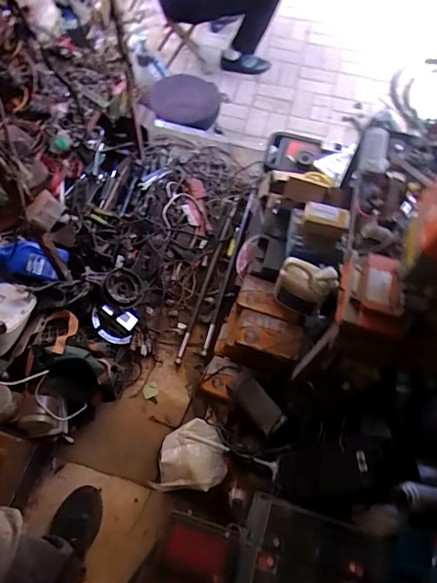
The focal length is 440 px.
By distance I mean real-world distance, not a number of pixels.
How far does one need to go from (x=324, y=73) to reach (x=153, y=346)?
1.417 m

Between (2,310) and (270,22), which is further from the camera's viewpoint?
(270,22)

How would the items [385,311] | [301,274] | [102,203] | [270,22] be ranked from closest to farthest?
1. [385,311]
2. [301,274]
3. [102,203]
4. [270,22]

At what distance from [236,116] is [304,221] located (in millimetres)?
1016

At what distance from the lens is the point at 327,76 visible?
74.96 inches

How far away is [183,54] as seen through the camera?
1889 millimetres

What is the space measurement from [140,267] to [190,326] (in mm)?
242

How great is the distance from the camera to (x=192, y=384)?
1.267 meters

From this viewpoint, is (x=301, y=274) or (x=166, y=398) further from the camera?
(x=166, y=398)

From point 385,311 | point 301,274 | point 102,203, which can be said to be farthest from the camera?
point 102,203

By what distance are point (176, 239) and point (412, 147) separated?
0.726 meters

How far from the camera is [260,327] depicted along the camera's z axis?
114.5cm

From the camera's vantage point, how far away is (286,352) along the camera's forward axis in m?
1.117

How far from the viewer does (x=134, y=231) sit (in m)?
1.382

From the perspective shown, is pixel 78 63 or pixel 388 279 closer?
pixel 388 279

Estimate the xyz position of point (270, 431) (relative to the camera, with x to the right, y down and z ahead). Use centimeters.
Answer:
(12.2, 33.1, 104.1)

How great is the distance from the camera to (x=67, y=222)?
1.312m

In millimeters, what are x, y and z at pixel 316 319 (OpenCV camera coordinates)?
(253, 73, 1140)

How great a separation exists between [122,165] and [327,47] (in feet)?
3.354

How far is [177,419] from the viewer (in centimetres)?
122.9

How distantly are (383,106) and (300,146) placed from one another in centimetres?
78.3

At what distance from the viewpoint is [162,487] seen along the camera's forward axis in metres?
1.118

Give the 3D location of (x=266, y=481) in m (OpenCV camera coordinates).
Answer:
(0.116, 0.462, 1.071)
